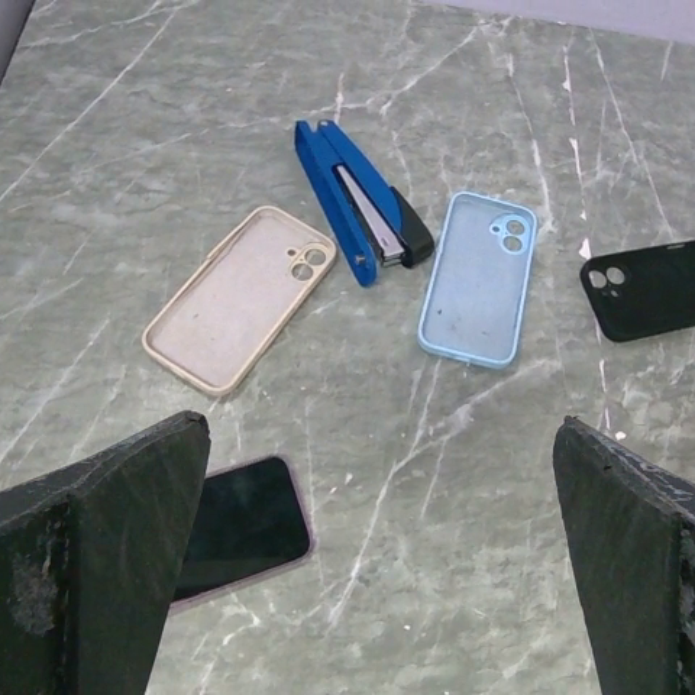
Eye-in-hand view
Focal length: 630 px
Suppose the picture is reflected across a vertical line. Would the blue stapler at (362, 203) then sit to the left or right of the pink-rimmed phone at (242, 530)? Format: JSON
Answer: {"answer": "left"}
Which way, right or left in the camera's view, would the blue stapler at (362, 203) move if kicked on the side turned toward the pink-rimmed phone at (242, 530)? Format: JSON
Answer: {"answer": "right"}
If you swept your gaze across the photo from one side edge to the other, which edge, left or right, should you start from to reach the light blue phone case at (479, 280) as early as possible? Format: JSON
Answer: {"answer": "right"}
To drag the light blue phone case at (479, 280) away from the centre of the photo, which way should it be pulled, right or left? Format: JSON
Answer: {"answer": "right"}
